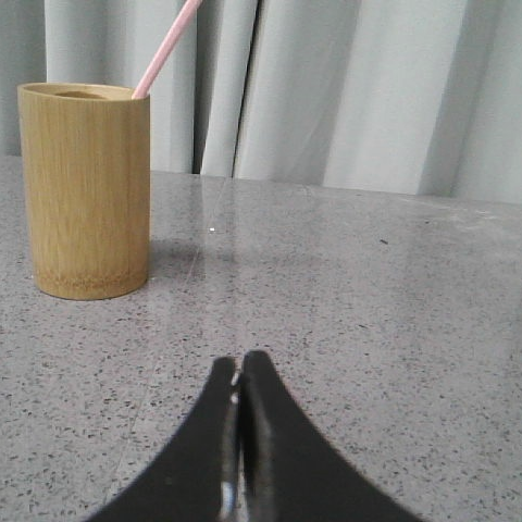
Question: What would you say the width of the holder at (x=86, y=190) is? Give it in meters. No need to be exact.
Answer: about 0.07 m

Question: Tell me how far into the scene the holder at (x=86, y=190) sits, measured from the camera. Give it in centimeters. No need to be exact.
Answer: about 32 cm

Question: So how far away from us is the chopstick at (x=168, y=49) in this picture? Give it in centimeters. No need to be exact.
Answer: about 32 cm

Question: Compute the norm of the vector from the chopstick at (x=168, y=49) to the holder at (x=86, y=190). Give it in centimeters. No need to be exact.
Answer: about 10 cm

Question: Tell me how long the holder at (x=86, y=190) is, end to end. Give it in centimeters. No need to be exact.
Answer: about 15 cm

